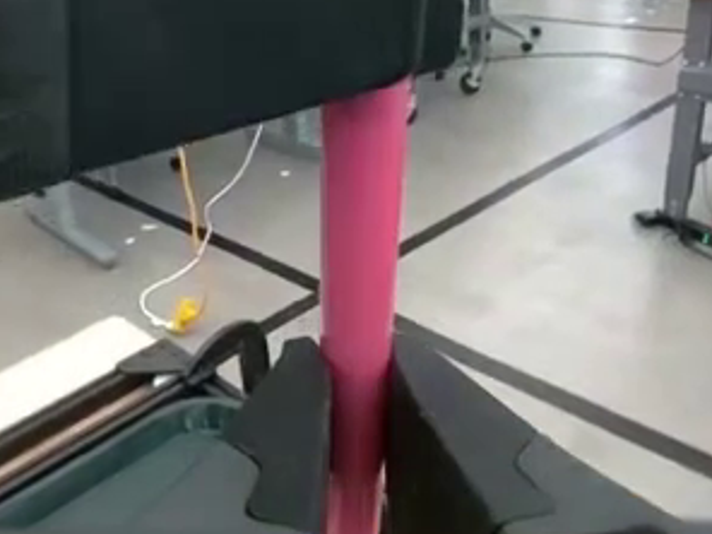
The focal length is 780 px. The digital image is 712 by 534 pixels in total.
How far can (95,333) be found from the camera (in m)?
0.82

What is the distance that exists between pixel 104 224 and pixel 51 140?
319.6 centimetres

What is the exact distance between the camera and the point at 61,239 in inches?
119.01

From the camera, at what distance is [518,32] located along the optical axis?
5062mm

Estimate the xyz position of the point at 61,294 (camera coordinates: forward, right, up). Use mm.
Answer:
(2645, -1037, -98)

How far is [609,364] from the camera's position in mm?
2162

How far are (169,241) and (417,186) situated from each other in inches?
40.72

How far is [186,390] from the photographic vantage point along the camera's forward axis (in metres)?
0.63

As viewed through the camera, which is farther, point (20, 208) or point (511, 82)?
point (511, 82)

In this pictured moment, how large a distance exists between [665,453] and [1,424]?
5.159 ft

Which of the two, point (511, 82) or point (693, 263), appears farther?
point (511, 82)

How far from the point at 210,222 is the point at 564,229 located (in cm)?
133.3

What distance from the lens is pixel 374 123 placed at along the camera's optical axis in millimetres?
92

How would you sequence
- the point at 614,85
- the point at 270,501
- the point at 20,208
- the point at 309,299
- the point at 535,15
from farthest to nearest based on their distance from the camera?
the point at 535,15 → the point at 614,85 → the point at 20,208 → the point at 309,299 → the point at 270,501

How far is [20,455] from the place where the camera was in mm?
643

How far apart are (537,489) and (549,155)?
347.3cm

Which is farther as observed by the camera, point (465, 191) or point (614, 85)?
point (614, 85)

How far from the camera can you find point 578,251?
2.71 m

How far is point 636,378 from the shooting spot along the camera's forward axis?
2106mm

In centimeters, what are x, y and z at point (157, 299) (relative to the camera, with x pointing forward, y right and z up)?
(257.9, -67.2, -11.0)

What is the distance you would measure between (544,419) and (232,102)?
0.05 m

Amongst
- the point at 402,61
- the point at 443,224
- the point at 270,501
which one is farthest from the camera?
the point at 443,224

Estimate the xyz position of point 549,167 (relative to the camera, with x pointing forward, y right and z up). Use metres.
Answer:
(3.331, 0.789, 0.416)
